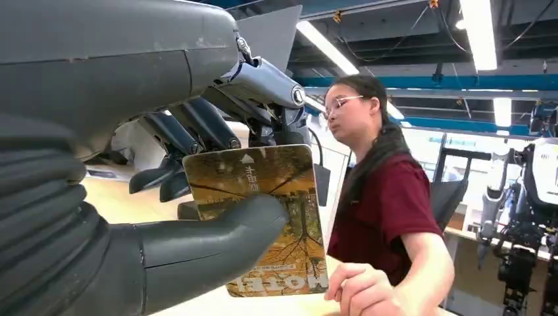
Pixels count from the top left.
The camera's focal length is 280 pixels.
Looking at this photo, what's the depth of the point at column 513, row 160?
1.7 m.
